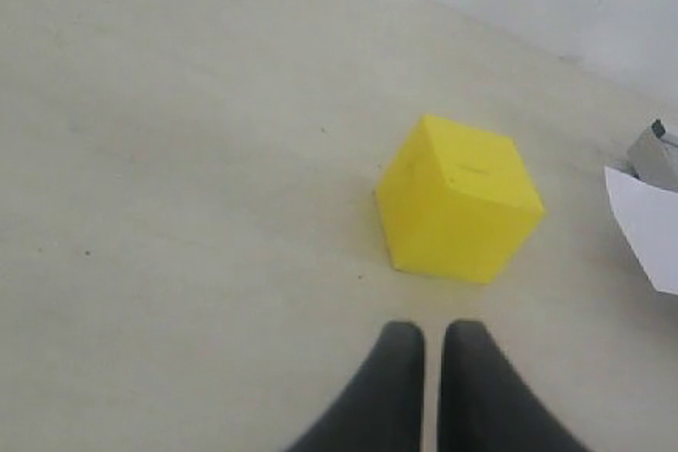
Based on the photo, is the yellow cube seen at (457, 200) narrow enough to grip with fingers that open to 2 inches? No
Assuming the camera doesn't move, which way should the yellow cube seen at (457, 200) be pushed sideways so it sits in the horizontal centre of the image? Left
